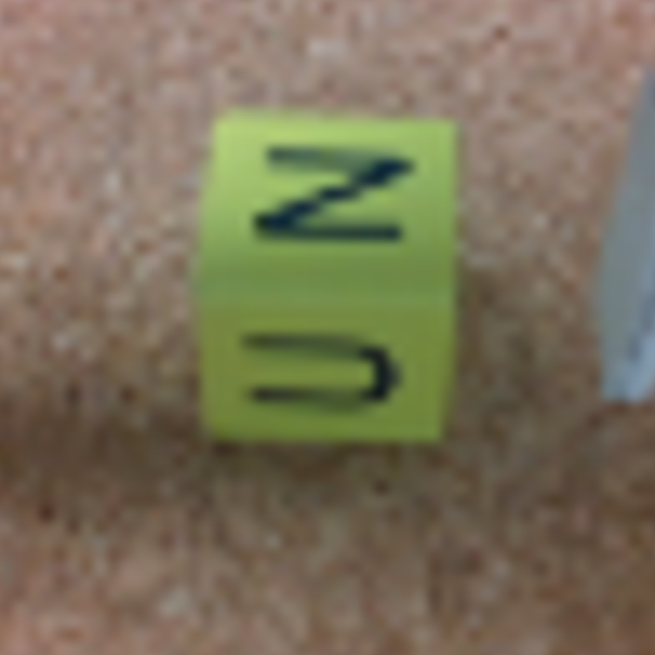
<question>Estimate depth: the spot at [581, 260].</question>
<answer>From the lens, the spot at [581, 260] is about 23.2 centimetres away.</answer>
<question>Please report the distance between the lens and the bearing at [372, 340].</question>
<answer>I can't see the bearing here.</answer>
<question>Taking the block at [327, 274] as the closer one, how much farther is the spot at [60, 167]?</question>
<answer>Relative to the camera, the spot at [60, 167] is deeper than the block at [327, 274] by 6.7 centimetres.</answer>
